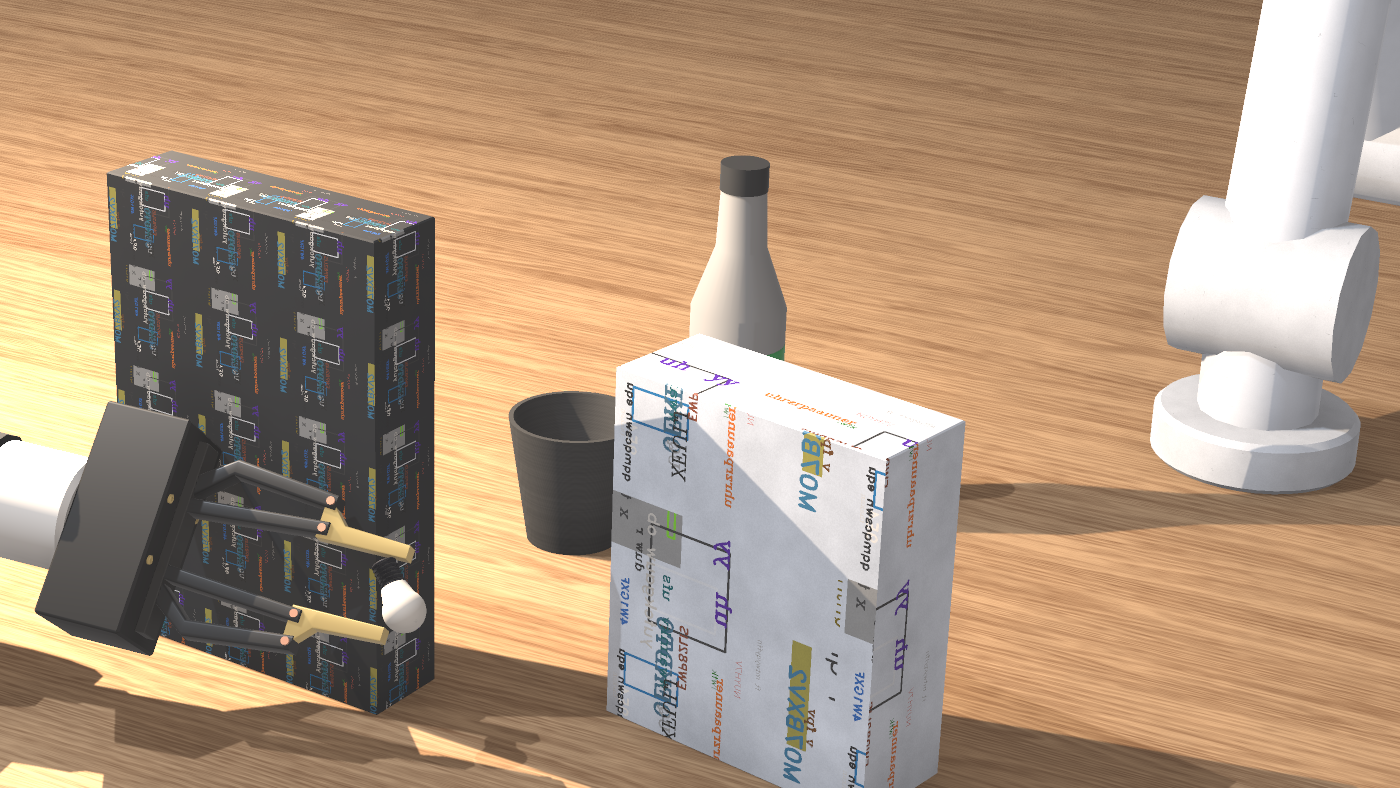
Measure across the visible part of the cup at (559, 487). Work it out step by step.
Real size ~ 10.5 cm
Endpoints: (557, 553), (562, 391)
Size in pixels = sqrt((562 - 557)**2 + (553 - 391)**2) = 162 px
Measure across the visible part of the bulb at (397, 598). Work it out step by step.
Real size ~ 4.2 cm
Endpoints: (379, 561), (414, 630)
Size in pixels = sqrt((414 - 379)**2 + (630 - 561)**2) = 77 px
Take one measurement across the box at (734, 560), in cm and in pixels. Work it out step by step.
Real size ~ 18.7 cm
Endpoints: (611, 550), (952, 578)
Size in pixels = sqrt((952 - 611)**2 + (578 - 550)**2) = 342 px
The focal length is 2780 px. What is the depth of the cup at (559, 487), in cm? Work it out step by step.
Distance = focal length * real size / size in pixels = 2780 * 10.5 / 162 = 180.2 cm
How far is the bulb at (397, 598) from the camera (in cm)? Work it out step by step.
Distance = focal length * real size / size in pixels = 2780 * 4.2 / 77 = 151.6 cm
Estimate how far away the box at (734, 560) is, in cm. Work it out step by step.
Distance = focal length * real size / size in pixels = 2780 * 18.7 / 342 = 152.0 cm
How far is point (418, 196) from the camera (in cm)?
233.5
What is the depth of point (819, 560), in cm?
139.3
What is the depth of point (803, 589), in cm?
140.5
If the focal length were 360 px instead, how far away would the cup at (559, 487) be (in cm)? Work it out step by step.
Distance = focal length * real size / size in pixels = 360 * 10.5 / 162 = 23.3 cm
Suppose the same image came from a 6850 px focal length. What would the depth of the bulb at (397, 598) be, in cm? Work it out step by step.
Distance = focal length * real size / size in pixels = 6850 * 4.2 / 77 = 373.6 cm
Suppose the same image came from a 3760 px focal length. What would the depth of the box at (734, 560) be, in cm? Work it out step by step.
Distance = focal length * real size / size in pixels = 3760 * 18.7 / 342 = 205.6 cm
